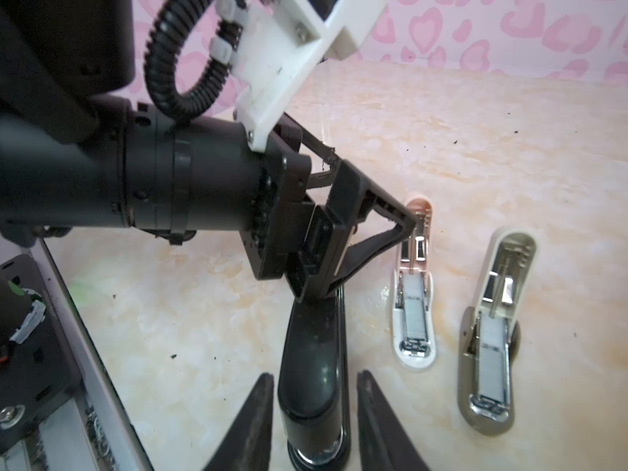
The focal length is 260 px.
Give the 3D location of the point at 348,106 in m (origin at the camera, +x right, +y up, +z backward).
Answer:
(0.062, 0.219, -0.479)

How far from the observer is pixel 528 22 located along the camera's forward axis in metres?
0.47

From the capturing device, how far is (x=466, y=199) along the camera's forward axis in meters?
0.28

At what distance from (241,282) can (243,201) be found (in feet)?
0.42

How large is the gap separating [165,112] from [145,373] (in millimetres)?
180

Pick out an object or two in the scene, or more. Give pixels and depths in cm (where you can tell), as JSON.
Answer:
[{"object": "long black glossy stapler", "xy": [311, 318]}, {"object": "small pink-and-white open stapler", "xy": [413, 301], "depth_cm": 18.8}, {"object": "small beige open stapler", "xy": [492, 346], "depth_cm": 16.2}]

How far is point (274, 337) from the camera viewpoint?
0.20 meters

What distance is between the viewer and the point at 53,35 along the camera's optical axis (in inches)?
2.87

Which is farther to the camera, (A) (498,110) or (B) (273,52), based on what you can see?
(A) (498,110)

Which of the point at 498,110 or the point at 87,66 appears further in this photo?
the point at 498,110

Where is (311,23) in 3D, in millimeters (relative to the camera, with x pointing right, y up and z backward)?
(-1, 76, -101)

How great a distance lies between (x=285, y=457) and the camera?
152mm

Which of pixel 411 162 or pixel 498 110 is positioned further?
pixel 498 110

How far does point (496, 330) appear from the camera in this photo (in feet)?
0.54

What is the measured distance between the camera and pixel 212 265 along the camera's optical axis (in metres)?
0.26

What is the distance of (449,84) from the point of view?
0.49m

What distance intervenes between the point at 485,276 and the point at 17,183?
226mm

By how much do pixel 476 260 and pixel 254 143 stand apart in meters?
0.21
